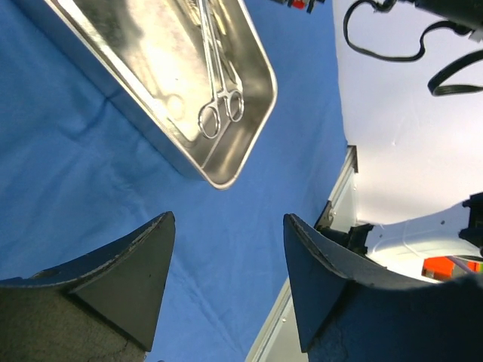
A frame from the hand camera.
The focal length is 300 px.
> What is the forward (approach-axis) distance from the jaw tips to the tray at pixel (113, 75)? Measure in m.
0.096 m
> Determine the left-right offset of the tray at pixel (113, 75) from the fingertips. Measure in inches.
left 3.1 in
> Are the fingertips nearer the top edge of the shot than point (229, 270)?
yes
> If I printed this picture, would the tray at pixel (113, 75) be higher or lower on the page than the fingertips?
higher
